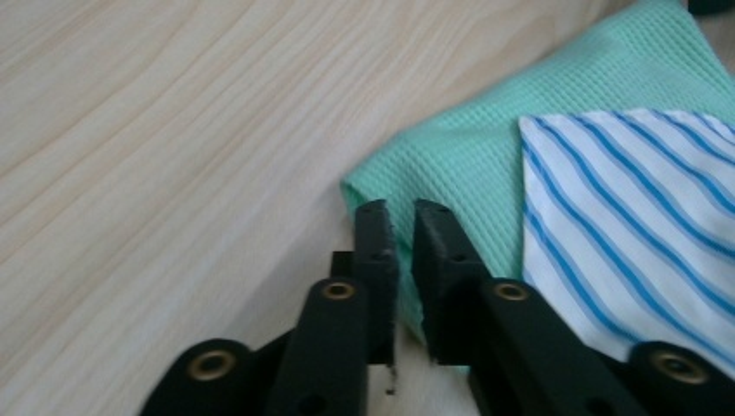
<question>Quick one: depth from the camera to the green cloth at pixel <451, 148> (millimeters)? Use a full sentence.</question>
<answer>Looking through the camera, the green cloth at pixel <451, 148> is about 127 millimeters away.</answer>
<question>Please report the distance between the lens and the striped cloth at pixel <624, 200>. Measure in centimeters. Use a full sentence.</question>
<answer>Measured from the camera, the striped cloth at pixel <624, 200> is 13.1 centimeters away.</answer>
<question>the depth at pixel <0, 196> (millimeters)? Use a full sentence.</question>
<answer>Pixel <0, 196> sits 127 millimeters from the camera.</answer>
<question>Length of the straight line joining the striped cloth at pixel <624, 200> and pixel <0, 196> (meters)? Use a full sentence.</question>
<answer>A straight line from the striped cloth at pixel <624, 200> to pixel <0, 196> would be 0.215 meters long.</answer>
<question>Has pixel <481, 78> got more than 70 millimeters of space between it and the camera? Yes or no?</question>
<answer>yes</answer>
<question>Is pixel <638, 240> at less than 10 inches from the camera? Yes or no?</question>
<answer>yes</answer>
